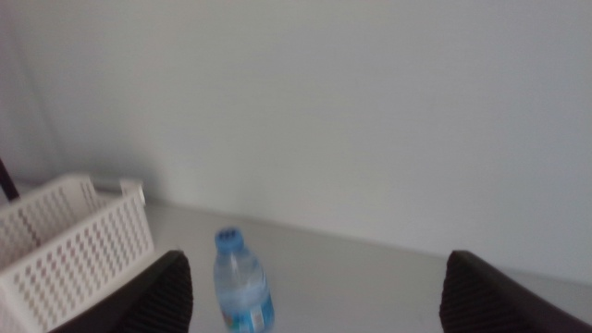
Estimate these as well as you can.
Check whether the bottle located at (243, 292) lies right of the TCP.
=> no
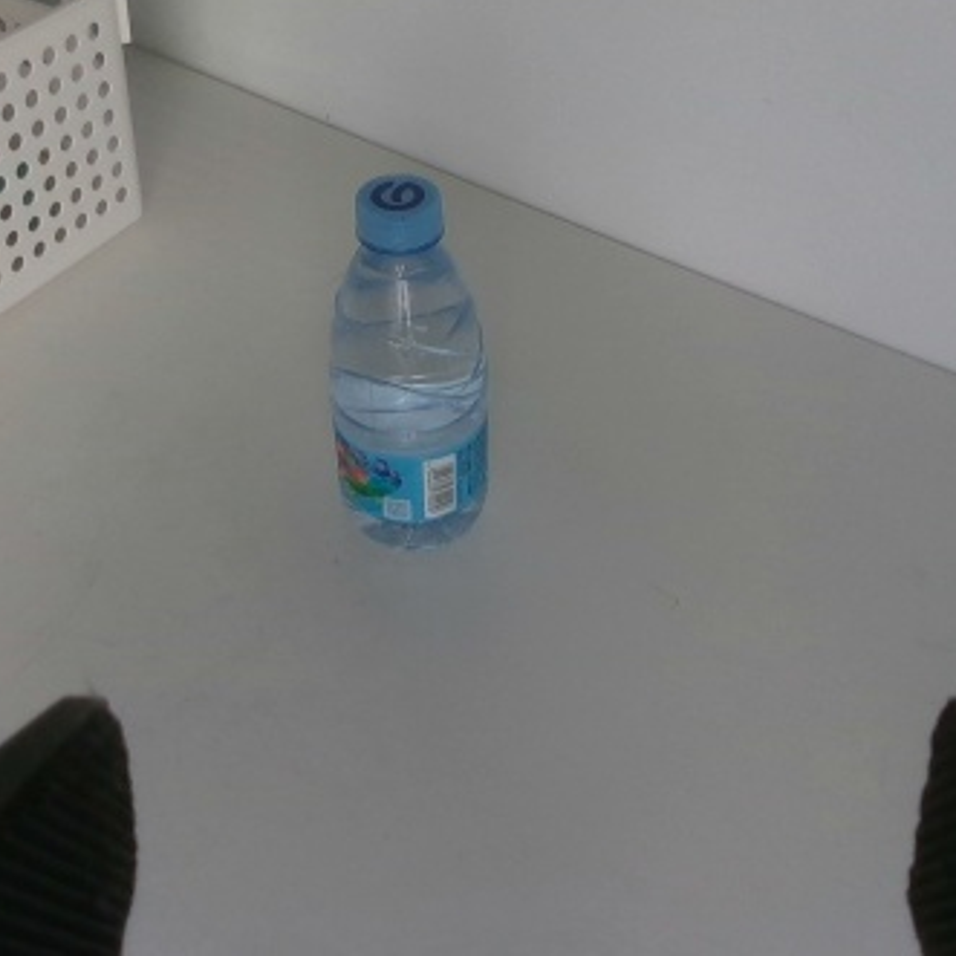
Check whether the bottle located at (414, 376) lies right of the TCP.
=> no
